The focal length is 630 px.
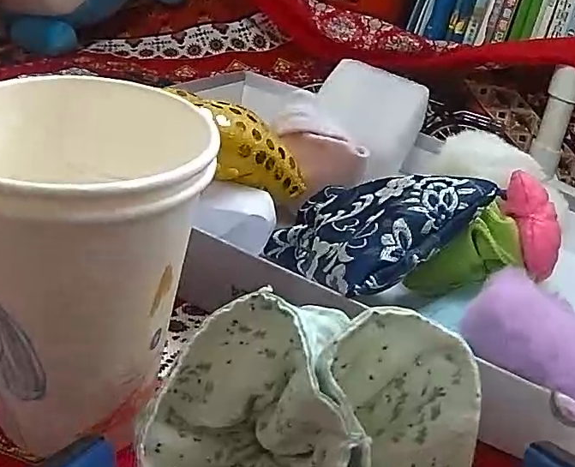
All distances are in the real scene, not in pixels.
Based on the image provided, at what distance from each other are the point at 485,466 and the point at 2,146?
18.5 cm

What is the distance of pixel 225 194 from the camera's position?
27.9 centimetres

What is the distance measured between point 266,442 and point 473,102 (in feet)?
1.268

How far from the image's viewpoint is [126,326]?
0.507ft

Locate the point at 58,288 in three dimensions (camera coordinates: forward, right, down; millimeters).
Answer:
(138, -52, 12)

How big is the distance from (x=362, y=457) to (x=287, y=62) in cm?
45.4

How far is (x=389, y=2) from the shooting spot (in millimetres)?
490

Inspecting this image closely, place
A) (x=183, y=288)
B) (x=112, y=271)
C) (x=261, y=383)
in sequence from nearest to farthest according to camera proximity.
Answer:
(x=112, y=271)
(x=261, y=383)
(x=183, y=288)

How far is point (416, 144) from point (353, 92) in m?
0.067

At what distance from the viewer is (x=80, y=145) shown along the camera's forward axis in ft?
0.587

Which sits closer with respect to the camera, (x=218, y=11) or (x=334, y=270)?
(x=334, y=270)

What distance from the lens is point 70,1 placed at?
0.513m

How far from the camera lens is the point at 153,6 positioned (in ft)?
1.896

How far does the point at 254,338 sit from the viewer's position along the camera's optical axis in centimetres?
16.1

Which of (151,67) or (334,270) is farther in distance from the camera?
(151,67)

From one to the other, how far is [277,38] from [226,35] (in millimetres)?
47

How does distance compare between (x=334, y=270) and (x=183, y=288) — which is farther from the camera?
(x=183, y=288)

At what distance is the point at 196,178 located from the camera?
143 millimetres

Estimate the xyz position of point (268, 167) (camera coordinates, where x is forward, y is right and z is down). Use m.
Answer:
(0.288, -0.009, -0.030)

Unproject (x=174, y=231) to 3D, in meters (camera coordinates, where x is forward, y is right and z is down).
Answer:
(0.148, -0.026, -0.001)

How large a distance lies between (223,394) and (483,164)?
0.204 m

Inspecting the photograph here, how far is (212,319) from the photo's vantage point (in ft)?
0.535

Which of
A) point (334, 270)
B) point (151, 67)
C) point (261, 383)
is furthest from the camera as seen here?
point (151, 67)
